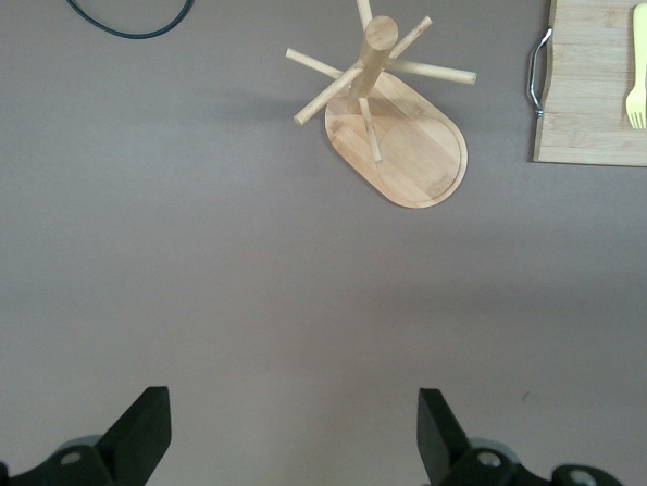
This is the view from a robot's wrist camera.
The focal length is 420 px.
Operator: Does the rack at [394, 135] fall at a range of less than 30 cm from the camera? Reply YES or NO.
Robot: NO
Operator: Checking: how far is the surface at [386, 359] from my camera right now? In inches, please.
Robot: about 25.5 in
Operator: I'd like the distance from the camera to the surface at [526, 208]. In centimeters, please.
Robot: about 61.8 cm
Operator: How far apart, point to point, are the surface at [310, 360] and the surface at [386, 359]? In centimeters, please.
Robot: about 11.8 cm
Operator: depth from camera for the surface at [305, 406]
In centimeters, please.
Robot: about 65.7 cm
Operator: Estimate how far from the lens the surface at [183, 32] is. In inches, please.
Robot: about 23.1 in
